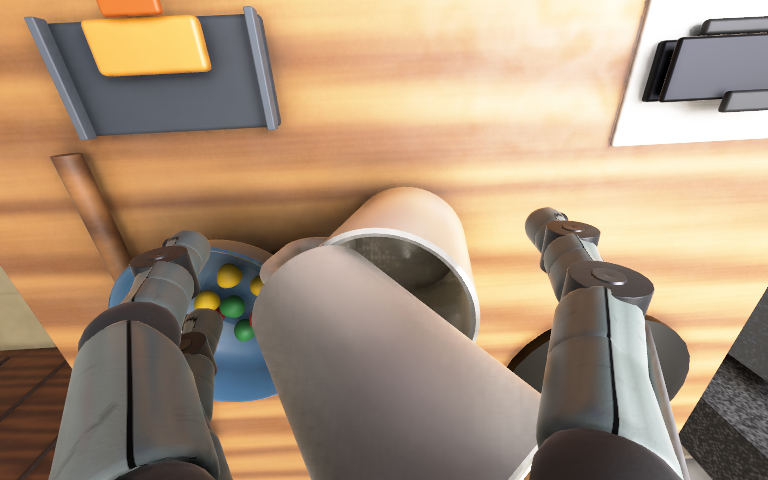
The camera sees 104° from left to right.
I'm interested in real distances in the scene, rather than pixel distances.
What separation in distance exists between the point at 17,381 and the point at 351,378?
179.2 cm

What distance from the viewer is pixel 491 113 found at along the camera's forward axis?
20.3 cm

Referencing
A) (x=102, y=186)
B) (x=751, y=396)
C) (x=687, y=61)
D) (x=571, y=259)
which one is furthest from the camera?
(x=751, y=396)

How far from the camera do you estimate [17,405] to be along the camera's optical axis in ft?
3.40

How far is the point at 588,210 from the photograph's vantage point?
0.774 feet

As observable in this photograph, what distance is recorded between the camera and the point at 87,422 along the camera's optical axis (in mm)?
45

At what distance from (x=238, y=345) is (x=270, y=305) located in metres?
0.18

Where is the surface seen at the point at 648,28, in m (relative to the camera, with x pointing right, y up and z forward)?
(0.158, 0.127, 0.181)

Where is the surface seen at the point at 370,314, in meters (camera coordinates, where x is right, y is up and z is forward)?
(-0.004, -0.024, 0.096)

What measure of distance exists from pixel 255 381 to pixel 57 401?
1371mm

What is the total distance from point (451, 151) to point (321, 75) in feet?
0.32

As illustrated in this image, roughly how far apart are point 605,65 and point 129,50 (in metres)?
0.28

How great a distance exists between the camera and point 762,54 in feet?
0.57

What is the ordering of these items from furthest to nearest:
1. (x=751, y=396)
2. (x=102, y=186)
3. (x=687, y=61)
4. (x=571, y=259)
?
(x=751, y=396)
(x=102, y=186)
(x=687, y=61)
(x=571, y=259)

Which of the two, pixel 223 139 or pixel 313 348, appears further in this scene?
pixel 223 139

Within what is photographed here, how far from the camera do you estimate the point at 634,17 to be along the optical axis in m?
0.18

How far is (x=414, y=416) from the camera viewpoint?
70 mm

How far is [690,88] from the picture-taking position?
18.1 cm

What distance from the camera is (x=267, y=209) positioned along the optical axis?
226 millimetres

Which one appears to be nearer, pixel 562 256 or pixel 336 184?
pixel 562 256

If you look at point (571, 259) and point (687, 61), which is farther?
point (687, 61)

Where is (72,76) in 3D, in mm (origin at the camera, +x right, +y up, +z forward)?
(-183, 96, 178)

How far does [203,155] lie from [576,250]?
224mm
